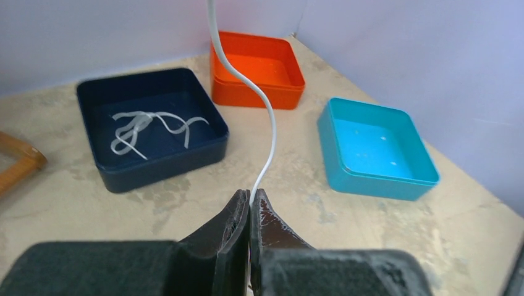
Prompt: Can you estimate how wide the dark blue tray at pixel column 166, row 90 actually is?
Response: About 19.9cm, judging by the image.

Prompt: What is the direct line distance between the dark blue tray at pixel column 166, row 90 and the orange tray at pixel column 261, row 55?
Response: Around 26.2cm, point to point.

